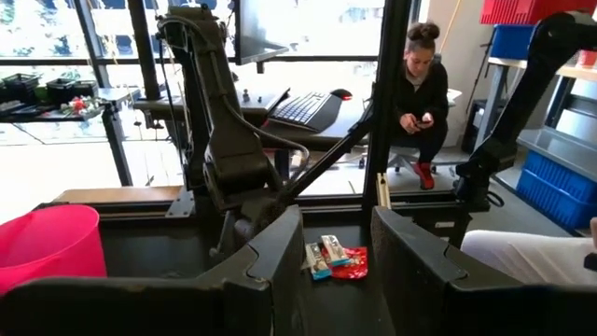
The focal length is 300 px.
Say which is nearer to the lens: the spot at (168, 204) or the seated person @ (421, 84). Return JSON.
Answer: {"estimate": "spot at (168, 204)"}
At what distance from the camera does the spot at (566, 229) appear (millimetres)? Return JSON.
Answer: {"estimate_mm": 1966}
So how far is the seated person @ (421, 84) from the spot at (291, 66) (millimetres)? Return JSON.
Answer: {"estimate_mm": 1538}
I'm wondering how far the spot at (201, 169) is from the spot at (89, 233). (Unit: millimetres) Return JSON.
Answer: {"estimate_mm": 205}
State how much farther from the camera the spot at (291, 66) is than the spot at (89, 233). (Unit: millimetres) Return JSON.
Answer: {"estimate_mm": 2752}
